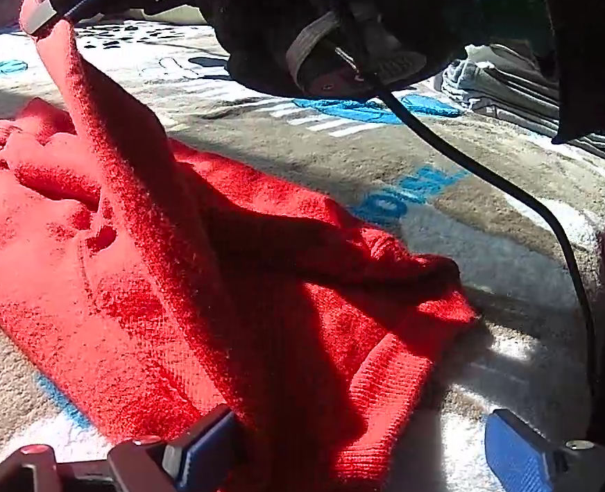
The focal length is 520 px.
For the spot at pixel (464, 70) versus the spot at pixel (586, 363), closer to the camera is the spot at pixel (586, 363).
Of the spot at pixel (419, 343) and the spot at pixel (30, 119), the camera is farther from the spot at pixel (30, 119).
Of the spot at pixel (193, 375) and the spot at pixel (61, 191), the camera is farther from the spot at pixel (61, 191).
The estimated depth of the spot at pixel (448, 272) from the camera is 0.256 meters.
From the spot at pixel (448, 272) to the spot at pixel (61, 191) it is 0.220 meters.
